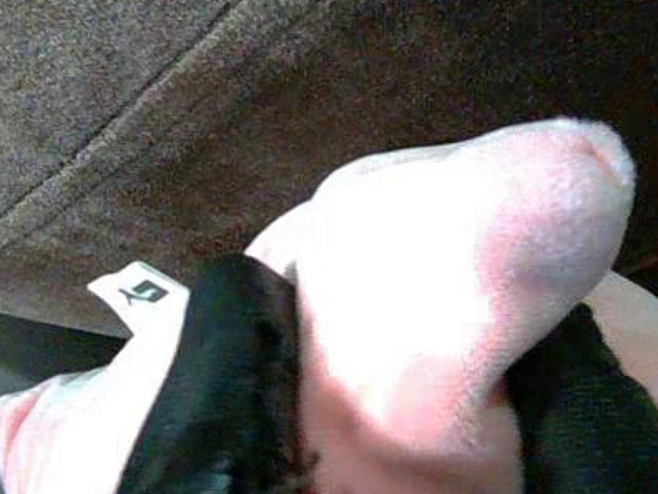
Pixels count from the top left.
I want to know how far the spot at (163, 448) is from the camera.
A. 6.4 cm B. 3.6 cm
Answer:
A
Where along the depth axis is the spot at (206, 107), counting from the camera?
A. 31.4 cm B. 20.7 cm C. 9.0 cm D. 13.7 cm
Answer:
D
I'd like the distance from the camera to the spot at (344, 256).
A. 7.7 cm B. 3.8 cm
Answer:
A
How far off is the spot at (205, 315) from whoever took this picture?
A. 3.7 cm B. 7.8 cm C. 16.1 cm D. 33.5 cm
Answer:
B
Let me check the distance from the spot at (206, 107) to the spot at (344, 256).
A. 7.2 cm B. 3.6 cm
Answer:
A
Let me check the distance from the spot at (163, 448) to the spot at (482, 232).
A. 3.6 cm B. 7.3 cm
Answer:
A
